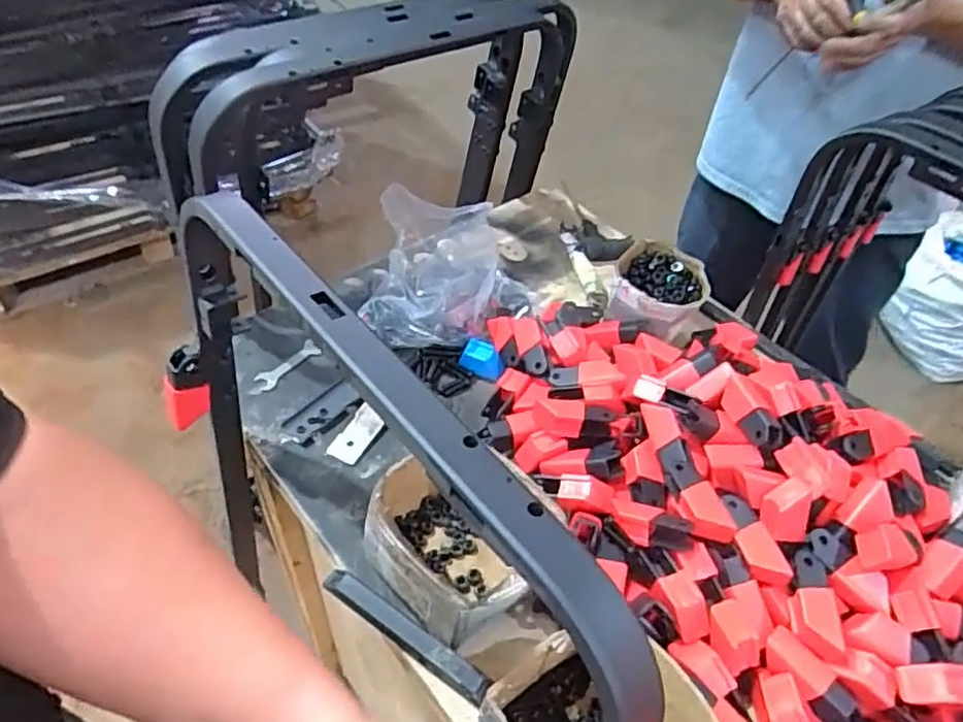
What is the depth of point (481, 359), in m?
0.79
